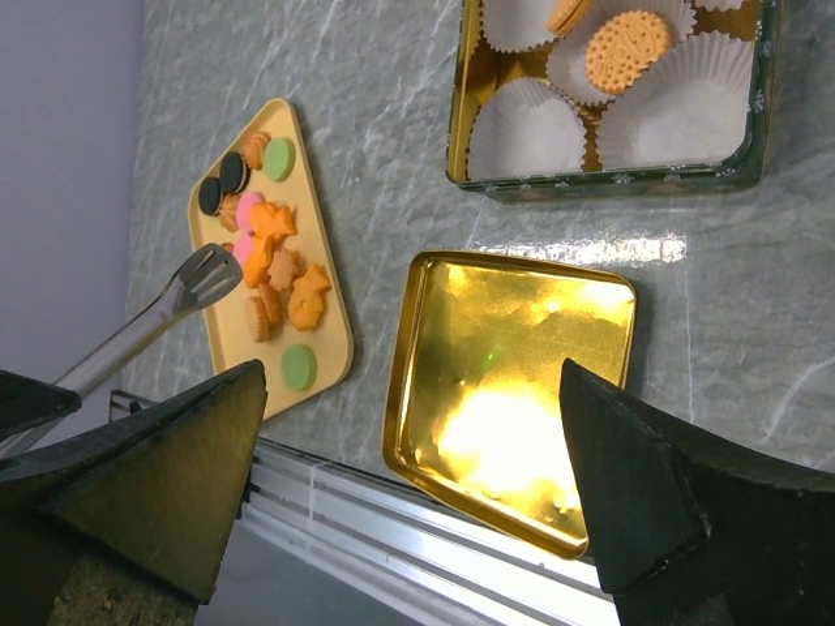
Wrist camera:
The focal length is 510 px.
How far does the hand need to go straight ahead to be even with the orange cookie at column 256, row 312?
approx. 0.239m
In order to align with the orange cookie at column 256, row 312, should the arm translate left or right?
left
